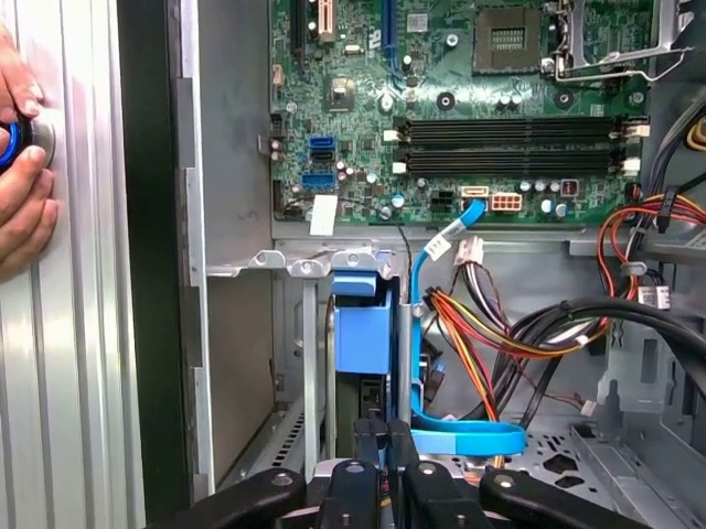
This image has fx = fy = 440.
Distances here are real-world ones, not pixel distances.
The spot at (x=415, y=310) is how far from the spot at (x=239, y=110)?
Approximately 160 millimetres.
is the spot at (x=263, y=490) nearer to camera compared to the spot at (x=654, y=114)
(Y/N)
Y
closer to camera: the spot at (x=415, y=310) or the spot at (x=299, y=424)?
The spot at (x=415, y=310) sits closer.
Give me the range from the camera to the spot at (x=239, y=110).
Looks like 264 millimetres.
